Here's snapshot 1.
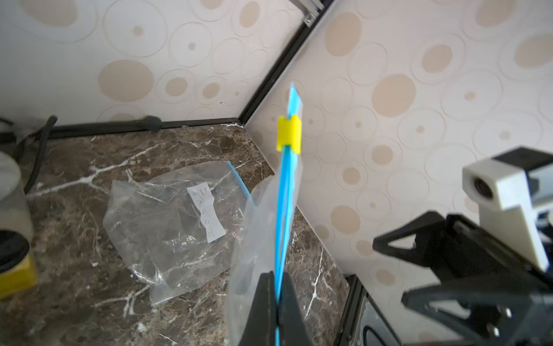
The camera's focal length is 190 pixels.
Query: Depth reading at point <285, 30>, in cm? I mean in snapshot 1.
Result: 58.8 cm
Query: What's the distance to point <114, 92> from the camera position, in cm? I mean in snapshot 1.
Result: 42.4 cm
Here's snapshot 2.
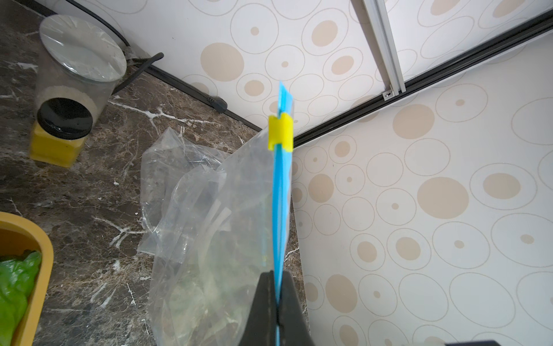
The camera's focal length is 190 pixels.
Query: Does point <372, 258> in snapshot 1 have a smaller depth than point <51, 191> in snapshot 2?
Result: no
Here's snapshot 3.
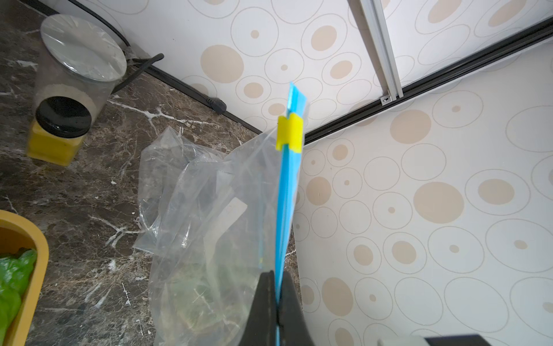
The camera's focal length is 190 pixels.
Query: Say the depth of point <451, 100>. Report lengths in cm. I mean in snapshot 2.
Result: 54.9 cm
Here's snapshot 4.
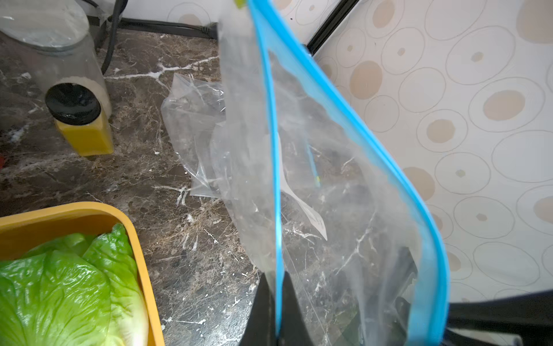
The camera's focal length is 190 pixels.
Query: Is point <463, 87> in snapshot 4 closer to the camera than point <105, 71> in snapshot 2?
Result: no
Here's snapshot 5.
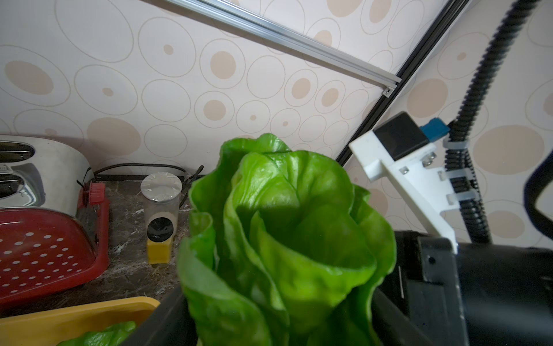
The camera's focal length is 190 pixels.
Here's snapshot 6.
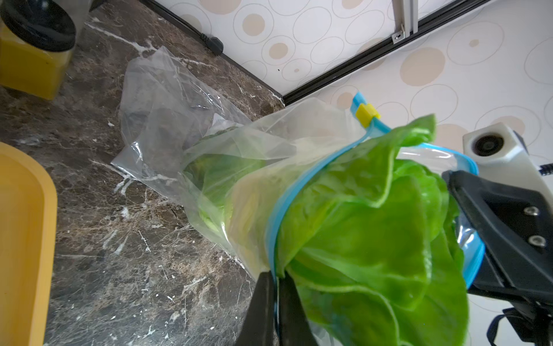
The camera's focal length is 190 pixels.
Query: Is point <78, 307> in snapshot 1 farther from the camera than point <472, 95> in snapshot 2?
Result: no
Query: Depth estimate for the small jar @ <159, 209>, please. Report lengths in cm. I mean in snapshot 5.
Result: 36.7 cm
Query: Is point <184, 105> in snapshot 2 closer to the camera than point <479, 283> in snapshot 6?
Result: no
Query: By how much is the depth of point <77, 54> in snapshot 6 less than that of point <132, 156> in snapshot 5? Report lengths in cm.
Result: 26.4 cm
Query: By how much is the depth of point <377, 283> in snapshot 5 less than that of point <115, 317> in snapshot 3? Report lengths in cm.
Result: 21.4 cm
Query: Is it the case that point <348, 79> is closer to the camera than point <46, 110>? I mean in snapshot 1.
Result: no
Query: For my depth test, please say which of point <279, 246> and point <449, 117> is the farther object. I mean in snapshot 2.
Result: point <449, 117>
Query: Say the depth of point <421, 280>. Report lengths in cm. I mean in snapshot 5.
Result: 9.9 cm
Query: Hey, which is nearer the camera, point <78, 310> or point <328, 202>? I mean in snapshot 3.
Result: point <78, 310>
